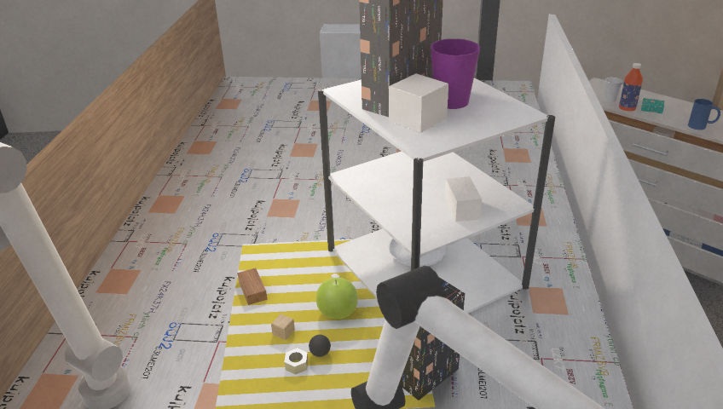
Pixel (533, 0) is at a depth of 3.78 m.
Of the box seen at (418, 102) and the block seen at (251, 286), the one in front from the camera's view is the box.
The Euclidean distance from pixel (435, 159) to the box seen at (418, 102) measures 0.34 m.
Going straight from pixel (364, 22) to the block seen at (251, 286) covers 0.57 m.
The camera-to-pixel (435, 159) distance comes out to 1.38 m.
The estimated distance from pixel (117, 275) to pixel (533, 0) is 3.13 m.
